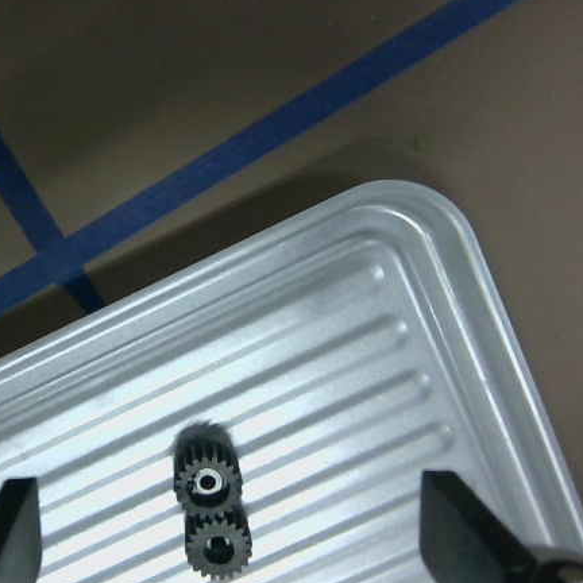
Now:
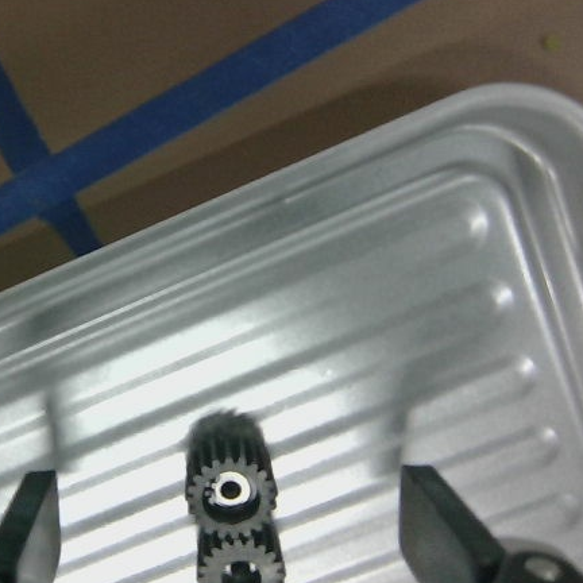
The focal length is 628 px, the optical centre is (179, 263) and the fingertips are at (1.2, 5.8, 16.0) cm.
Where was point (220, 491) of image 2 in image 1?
[200, 484]
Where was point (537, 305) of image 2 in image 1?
[428, 332]
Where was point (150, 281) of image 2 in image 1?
[140, 328]
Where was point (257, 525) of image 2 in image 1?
[228, 508]
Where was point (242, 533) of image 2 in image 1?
[217, 515]
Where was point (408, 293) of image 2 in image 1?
[331, 327]
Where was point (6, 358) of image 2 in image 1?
[33, 390]
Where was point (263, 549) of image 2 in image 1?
[234, 526]
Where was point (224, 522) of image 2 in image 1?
[204, 507]
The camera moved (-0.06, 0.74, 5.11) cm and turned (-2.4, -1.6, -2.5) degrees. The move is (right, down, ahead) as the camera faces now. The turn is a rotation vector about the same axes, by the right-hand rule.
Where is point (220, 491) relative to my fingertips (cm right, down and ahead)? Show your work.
Same point in image 1: (200, 484)
Lens distortion: small
With the camera's turn undone = (200, 484) rotated by (2.4, 1.6, 2.5) degrees = (208, 456)
Disparity in y = 456 - 491 = -35 px
Pixels from centre = 456 - 263 = 193 px
Depth = (focal length * move down - pixels from centre * move ahead) / disparity = (628 * 0.74 - 193 * 5.11) / (-35) = (464.72 - 986.23) / (-35) = -521.51 / (-35) = 14.9 cm
Right of the camera = (x - centre x) * depth / focal length = (220 - 179) * 14.9 / 628 = 1.0 cm
Down from the camera = (y - centre y) * depth / focal length = (491 - 263) * 14.9 / 628 = 5.4 cm
Offset = (right, down, depth) - fingertips = (1.0, 5.4, 14.9) - (1.2, 5.8, 16.0) = (-0.2, -0.4, -1.1) cm
If I closed now, would that point be between the fingertips? yes
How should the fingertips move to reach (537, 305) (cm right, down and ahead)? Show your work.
Same point in image 1: (428, 332)
Lens distortion: small
With the camera's turn undone = (428, 332) rotated by (2.4, 1.6, 2.5) degrees = (445, 317)
Disparity in x = 445 - 537 = -92 px
Pixels from centre = 445 - 179 = 266 px
Depth = (focal length * move right - pixels from centre * move ahead) / disparity = (628 * (-0.06) - 266 * 5.11) / (-92) = (-37.68 - 1359.26) / (-92) = -1396.94 / (-92) = 15.2 cm
Right of the camera = (x - centre x) * depth / focal length = (537 - 179) * 15.2 / 628 = 8.7 cm
Down from the camera = (y - centre y) * depth / focal length = (305 - 263) * 15.2 / 628 = 1.0 cm
Offset = (right, down, depth) - fingertips = (8.7, 1.0, 15.2) - (1.2, 5.8, 16.0) = (7.5, -4.8, -0.8) cm
If I closed now, would that point be between the fingertips? no
